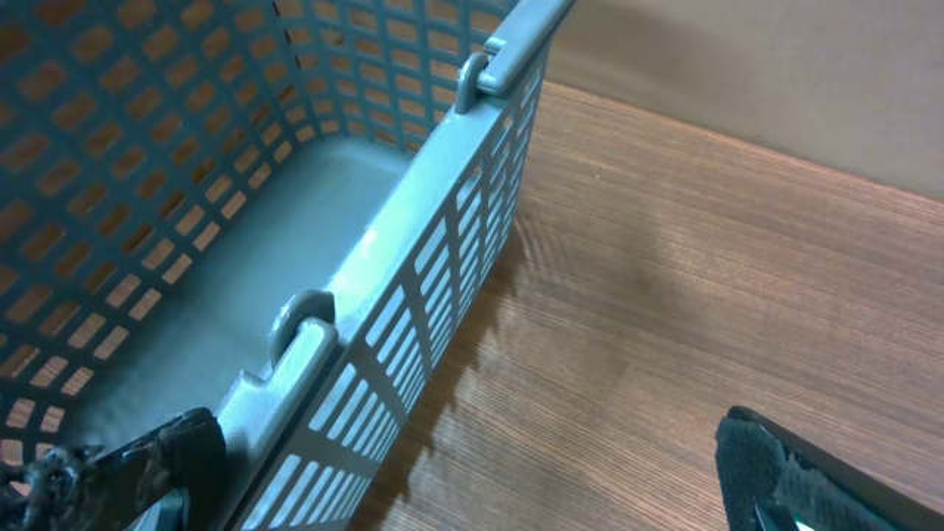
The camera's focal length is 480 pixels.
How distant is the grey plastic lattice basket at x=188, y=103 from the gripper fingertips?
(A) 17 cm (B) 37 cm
(B)
